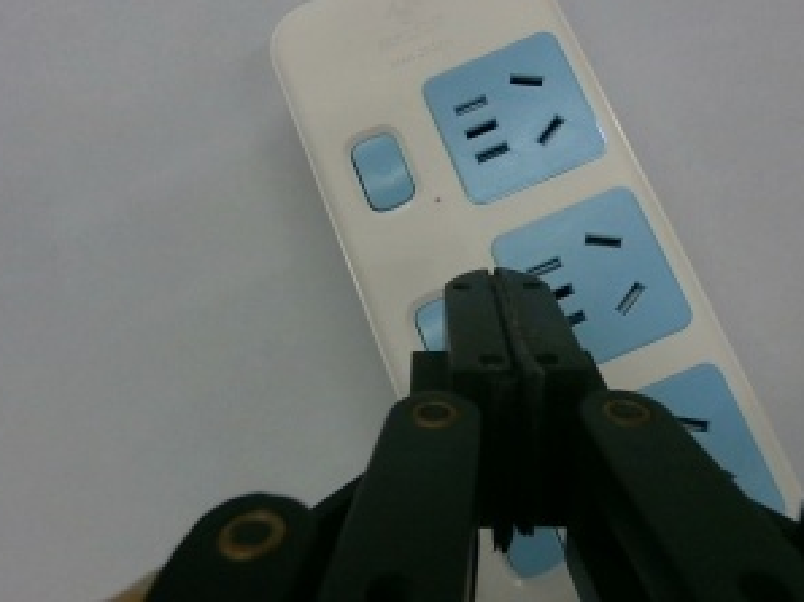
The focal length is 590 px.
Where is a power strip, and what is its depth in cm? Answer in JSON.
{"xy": [478, 174], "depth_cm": 13.5}
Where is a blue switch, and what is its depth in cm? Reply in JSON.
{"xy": [379, 160], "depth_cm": 13.8}
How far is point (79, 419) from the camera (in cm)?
16.4
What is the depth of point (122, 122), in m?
0.179
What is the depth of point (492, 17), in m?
0.142
